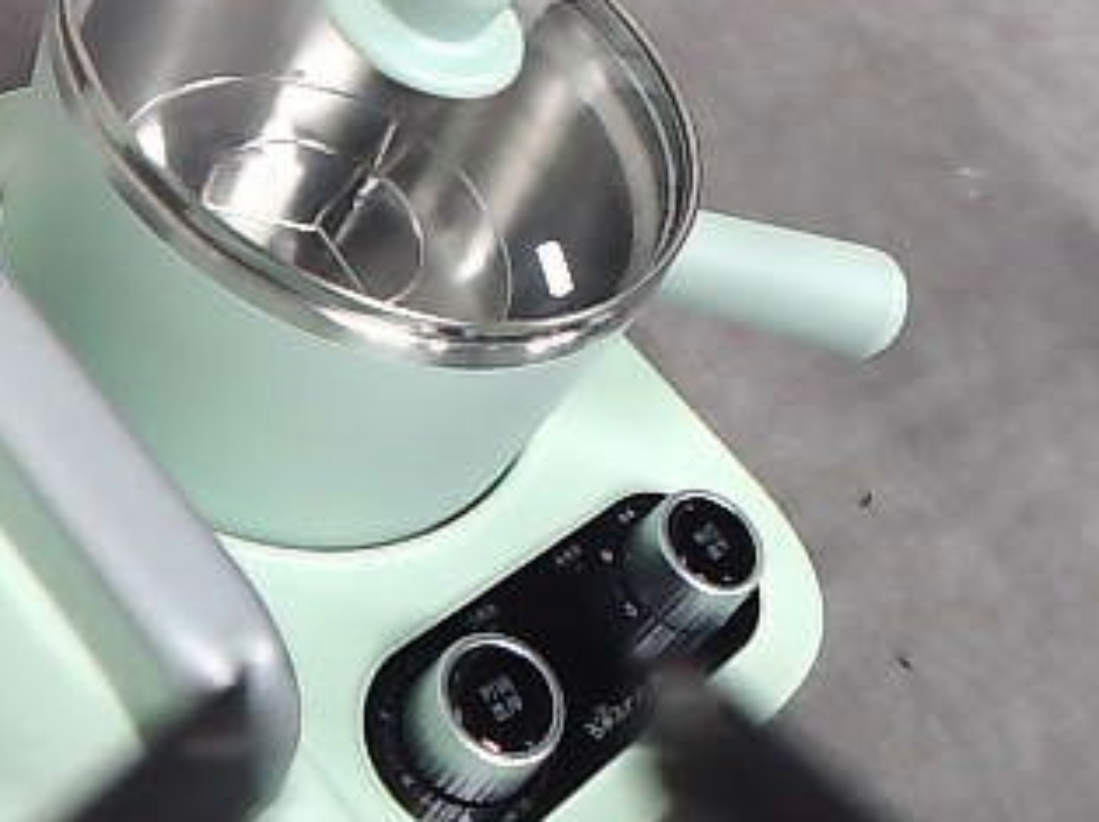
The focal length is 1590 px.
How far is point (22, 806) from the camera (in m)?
0.29
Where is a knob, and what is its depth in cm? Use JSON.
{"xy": [488, 704], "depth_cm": 35.5}
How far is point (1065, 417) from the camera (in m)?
0.63
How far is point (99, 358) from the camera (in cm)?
35.9
